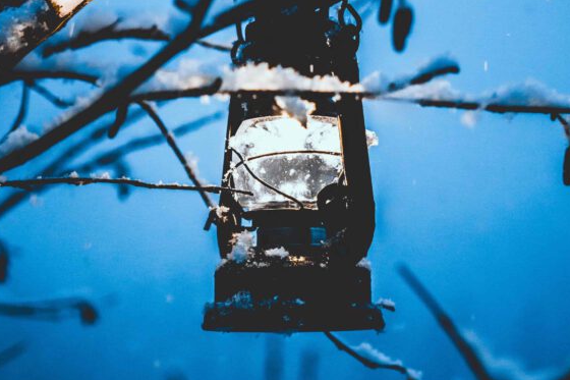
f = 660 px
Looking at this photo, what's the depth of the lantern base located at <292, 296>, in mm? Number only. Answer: 441
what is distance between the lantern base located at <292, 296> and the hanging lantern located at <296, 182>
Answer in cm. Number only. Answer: 10.3
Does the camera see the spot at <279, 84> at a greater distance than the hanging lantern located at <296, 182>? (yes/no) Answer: no
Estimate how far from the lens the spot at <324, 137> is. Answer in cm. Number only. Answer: 51.6
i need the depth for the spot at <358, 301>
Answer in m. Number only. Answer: 0.451
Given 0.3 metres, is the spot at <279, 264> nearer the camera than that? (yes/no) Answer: no
